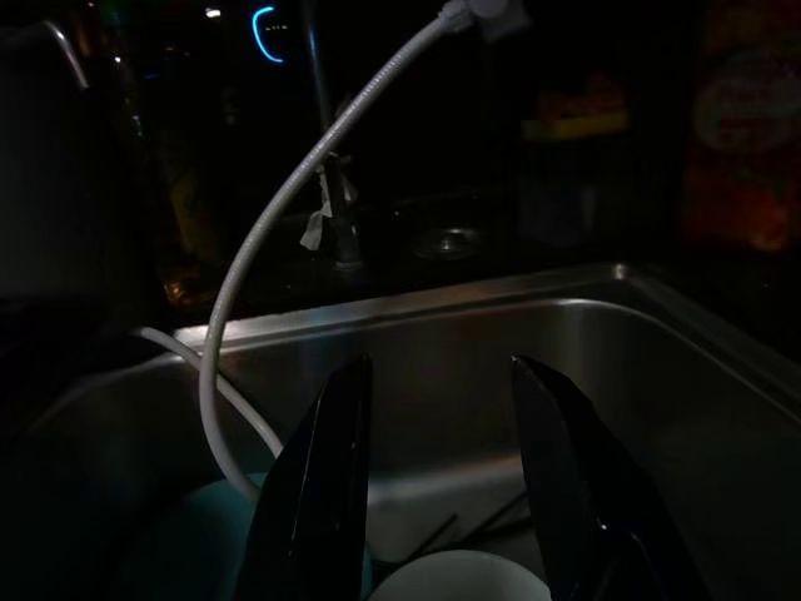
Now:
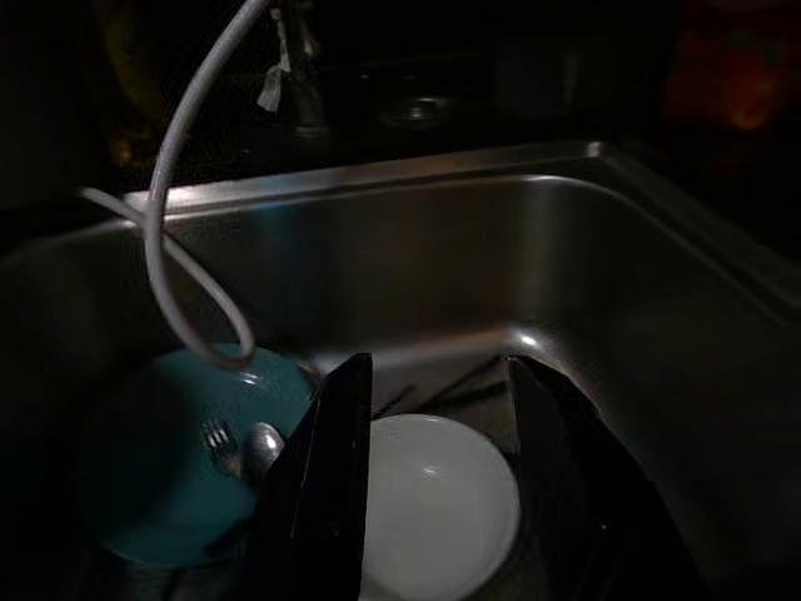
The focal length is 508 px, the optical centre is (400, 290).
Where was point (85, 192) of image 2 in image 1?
[140, 330]
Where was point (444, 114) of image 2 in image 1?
[473, 245]
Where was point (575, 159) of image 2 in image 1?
[601, 282]
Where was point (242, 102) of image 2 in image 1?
[287, 243]
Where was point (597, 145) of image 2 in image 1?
[622, 268]
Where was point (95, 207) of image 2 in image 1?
[148, 343]
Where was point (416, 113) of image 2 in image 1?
[446, 245]
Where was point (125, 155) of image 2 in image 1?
[177, 293]
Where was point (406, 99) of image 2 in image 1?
[435, 232]
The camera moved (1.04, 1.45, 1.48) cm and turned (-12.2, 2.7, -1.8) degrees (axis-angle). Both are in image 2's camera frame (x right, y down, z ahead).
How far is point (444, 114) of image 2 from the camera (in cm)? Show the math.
In image 1: (473, 245)
Lens distortion: small
Without the rotation = (473, 245) rotated by (12.2, -2.7, 1.8) degrees = (454, 135)
Shift in y = 135 - 114 = 21 px
Pixels from centre = 135 - 290 = -155 px
Depth = (focal length * move down - pixels from centre * move ahead) / shift = (508 * 1.45 - (-155) * 1.48) / 21 = (736.6 - (-229.4)) / 21 = 966 / 21 = 46.0 cm
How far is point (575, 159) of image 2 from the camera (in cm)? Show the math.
In image 1: (601, 282)
Lens distortion: small
Without the rotation = (601, 282) rotated by (12.2, -2.7, 1.8) degrees = (580, 179)
Shift in y = 179 - 159 = 20 px
Pixels from centre = 179 - 290 = -111 px
Depth = (focal length * move down - pixels from centre * move ahead) / shift = (508 * 1.45 - (-111) * 1.48) / 20 = (736.6 - (-164.28)) / 20 = 900.88 / 20 = 45.0 cm
